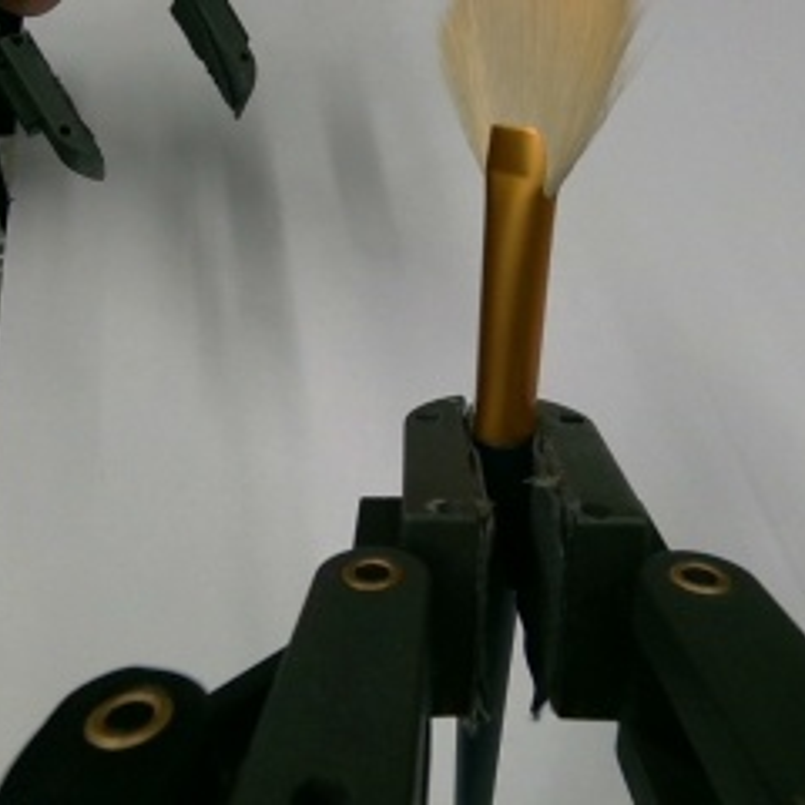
what depth is the makeup brush seen at (534, 51) at
7.6 cm
What's the end-to-end length of the gold ferrule?
3.8 cm
How much is the distance from the makeup brush seen at (534, 51) to the gold ferrule seen at (521, 209)?
1.6 cm
